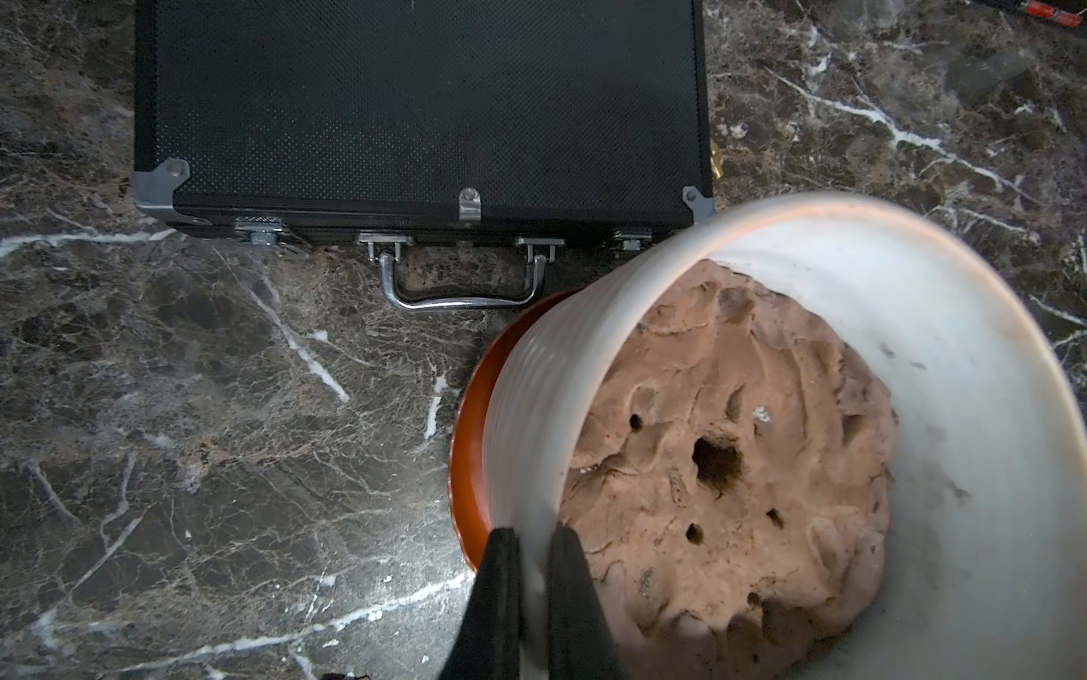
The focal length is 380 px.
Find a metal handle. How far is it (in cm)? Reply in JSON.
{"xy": [538, 260], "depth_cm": 25.8}
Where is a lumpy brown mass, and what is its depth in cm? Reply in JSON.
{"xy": [726, 494], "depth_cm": 13.3}
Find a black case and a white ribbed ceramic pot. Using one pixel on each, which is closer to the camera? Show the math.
Black case: pixel (326, 117), depth ≈ 18.7 cm
White ribbed ceramic pot: pixel (979, 610), depth ≈ 12.7 cm
Compare the depths: 12.7 < 18.7
Closer to the camera: white ribbed ceramic pot
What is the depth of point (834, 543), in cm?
13.6
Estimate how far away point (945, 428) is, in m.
0.13
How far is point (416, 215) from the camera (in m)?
0.20
